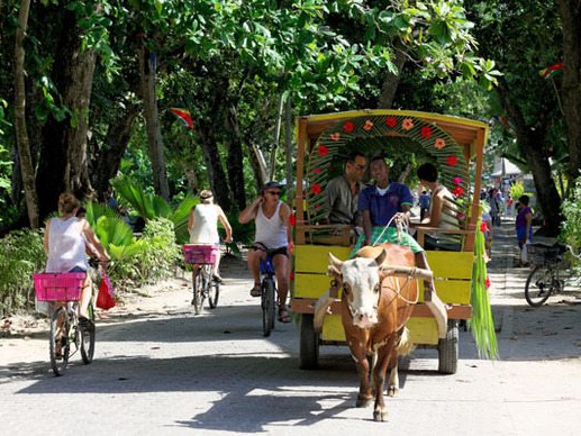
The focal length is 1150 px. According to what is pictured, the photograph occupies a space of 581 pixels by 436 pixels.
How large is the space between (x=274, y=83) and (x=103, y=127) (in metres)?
23.9

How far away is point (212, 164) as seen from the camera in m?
37.1

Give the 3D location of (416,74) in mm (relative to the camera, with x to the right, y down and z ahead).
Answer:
(3984, -4535, 36409)

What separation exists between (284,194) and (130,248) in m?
10.7

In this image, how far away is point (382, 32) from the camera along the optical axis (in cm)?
1286

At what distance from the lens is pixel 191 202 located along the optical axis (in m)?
24.6

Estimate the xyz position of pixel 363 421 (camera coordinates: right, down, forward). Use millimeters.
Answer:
(564, 1574, 8883)

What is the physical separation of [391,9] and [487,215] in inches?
770

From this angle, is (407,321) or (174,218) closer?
(407,321)

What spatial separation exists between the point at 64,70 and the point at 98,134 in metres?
22.6

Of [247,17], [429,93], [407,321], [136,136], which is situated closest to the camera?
[407,321]

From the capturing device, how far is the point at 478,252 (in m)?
11.5

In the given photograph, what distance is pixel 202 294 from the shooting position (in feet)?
58.6

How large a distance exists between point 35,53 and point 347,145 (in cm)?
496

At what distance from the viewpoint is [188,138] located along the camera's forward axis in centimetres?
5111

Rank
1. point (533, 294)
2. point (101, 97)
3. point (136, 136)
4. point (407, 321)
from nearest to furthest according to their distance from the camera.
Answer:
point (407, 321)
point (533, 294)
point (101, 97)
point (136, 136)

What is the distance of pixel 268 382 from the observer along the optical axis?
1086 centimetres

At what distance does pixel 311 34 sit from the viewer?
16.1 m

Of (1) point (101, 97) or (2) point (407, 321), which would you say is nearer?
(2) point (407, 321)

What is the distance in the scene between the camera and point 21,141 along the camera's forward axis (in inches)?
653

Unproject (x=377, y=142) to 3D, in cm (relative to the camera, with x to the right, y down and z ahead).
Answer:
(95, -83, 1261)

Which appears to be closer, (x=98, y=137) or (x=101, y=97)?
(x=101, y=97)

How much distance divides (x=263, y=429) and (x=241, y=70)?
2731cm
